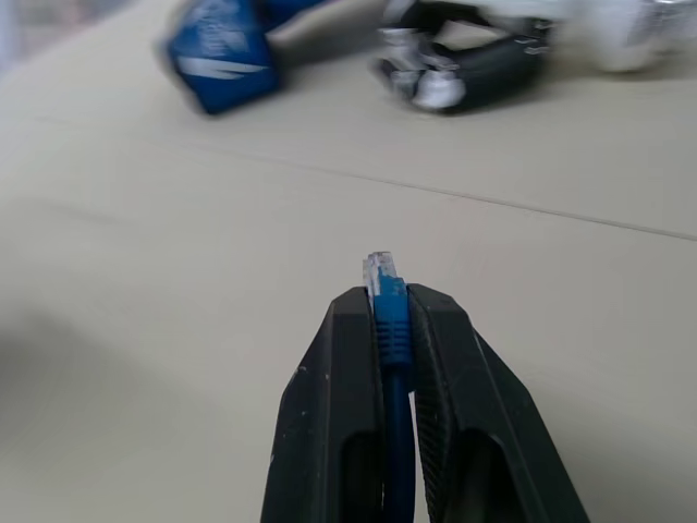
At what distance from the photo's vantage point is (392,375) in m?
0.078

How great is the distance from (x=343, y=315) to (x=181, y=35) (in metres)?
0.327

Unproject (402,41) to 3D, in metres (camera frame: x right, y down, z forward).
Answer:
(0.040, -0.143, 0.280)

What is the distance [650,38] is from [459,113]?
11.1 centimetres

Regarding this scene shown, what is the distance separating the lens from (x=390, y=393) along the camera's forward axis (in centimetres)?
7.6

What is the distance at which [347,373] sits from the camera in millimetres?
66

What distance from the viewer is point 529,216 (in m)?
0.211

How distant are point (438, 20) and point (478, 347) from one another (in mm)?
277

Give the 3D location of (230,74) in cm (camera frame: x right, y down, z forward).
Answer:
(-8.9, -14.7, 34.1)

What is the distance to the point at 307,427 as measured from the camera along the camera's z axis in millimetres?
61

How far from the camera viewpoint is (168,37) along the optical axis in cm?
32.7

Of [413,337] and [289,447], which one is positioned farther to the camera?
[413,337]

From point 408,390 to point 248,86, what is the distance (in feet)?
1.100

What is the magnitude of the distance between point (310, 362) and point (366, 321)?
0.040 ft

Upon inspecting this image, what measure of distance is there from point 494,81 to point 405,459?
0.258m

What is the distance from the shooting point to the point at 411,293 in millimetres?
89

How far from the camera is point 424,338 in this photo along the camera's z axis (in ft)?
0.242

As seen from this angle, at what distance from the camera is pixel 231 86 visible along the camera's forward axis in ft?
1.141

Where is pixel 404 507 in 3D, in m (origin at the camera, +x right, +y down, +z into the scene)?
(0.010, 0.040, 0.068)
